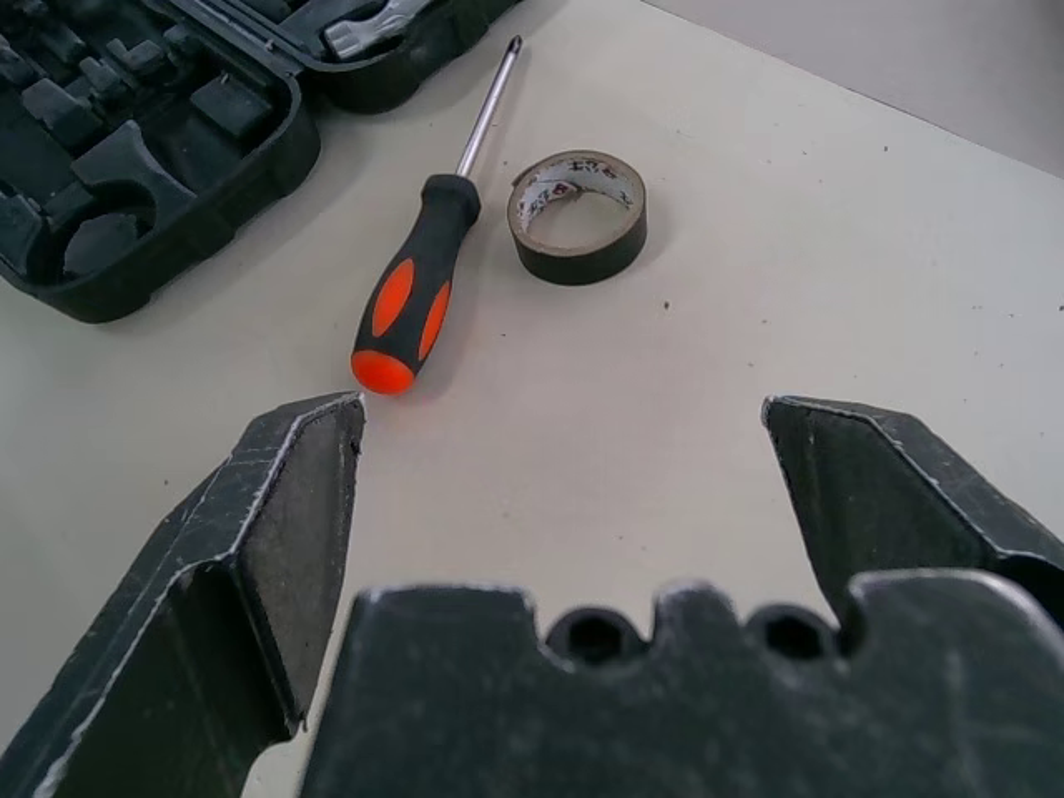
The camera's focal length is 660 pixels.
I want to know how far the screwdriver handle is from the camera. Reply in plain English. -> Approximately 22.4 cm.
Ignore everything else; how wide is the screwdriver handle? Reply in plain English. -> 2.4 cm, roughly.
